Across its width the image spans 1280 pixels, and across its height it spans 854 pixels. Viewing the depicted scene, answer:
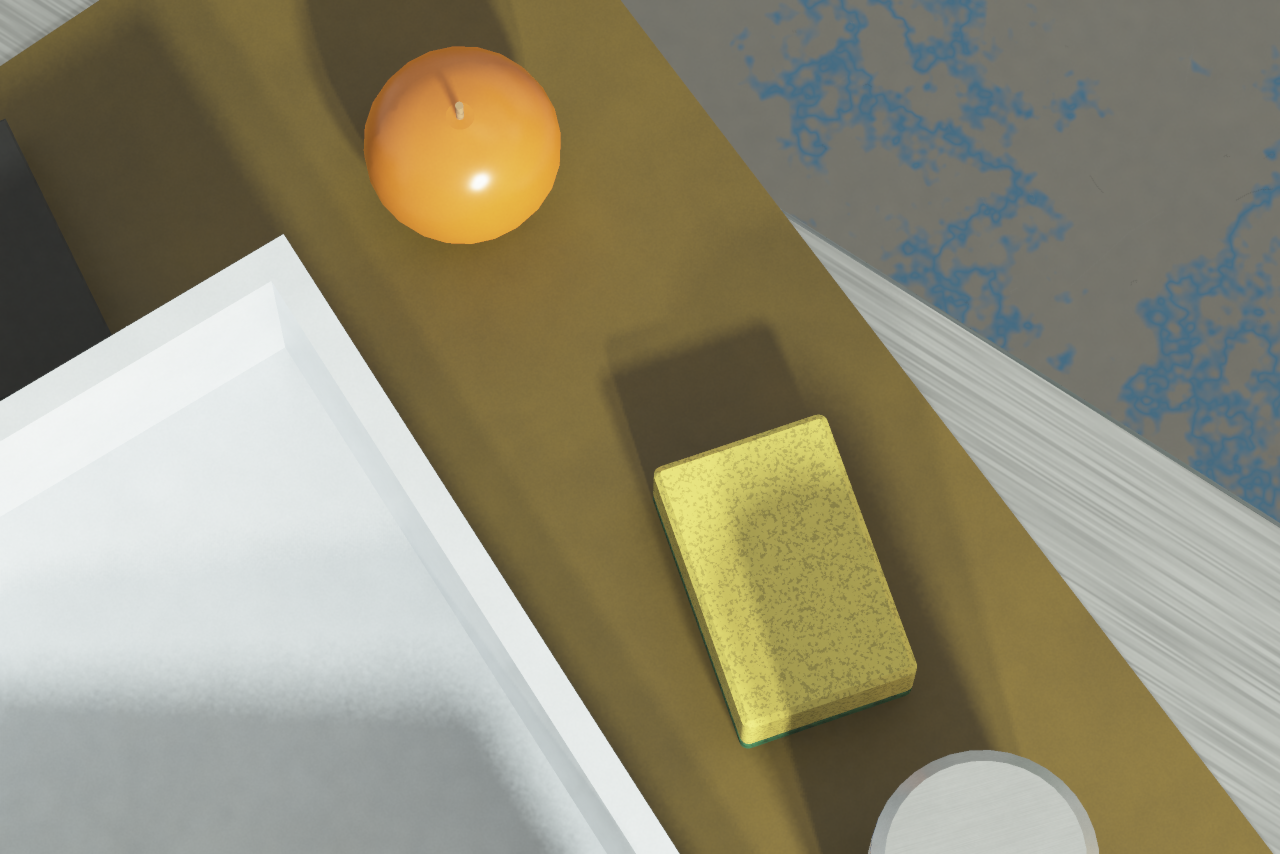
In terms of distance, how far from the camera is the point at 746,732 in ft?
5.305

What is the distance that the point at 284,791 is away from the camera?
163.2 cm

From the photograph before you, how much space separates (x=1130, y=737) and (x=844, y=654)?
9.8 centimetres

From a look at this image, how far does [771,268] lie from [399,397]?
126mm

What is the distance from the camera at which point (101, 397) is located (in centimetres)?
160.6

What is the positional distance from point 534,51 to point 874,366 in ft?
0.496

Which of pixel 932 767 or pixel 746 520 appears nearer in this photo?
pixel 932 767

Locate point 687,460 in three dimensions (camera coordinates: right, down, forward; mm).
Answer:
(15, 10, 1631)

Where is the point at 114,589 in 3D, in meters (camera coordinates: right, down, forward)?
(-0.164, 0.051, 1.649)

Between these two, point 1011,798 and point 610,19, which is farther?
point 610,19

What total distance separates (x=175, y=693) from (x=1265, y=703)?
340 millimetres

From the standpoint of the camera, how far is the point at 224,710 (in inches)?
64.52

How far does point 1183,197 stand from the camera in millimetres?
2388

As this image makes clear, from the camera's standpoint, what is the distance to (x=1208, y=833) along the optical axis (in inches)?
64.32

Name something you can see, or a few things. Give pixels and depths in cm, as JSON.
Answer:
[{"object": "sponge", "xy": [783, 581], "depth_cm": 162.0}]

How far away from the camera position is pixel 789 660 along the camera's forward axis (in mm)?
1614

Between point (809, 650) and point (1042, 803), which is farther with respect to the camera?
point (809, 650)

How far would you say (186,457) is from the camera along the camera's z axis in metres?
1.660
